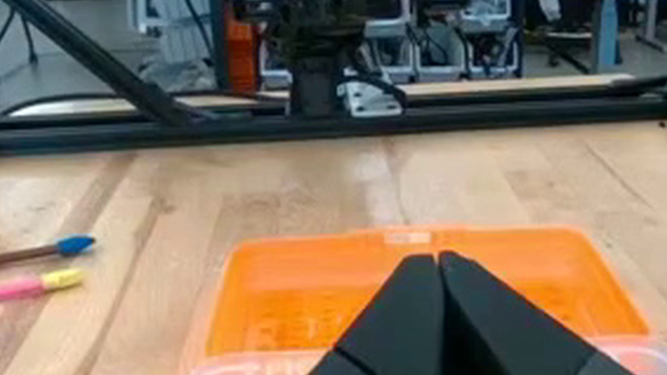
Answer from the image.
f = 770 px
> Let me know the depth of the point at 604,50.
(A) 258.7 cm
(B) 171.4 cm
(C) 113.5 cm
A
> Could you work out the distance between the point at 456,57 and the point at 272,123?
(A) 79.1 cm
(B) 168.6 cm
B
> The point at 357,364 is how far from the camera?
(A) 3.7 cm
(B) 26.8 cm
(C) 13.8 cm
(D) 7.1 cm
D
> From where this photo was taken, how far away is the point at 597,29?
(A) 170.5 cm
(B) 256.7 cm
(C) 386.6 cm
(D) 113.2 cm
B
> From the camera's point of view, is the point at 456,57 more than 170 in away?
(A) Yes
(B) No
B
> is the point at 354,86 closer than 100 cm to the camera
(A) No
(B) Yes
B
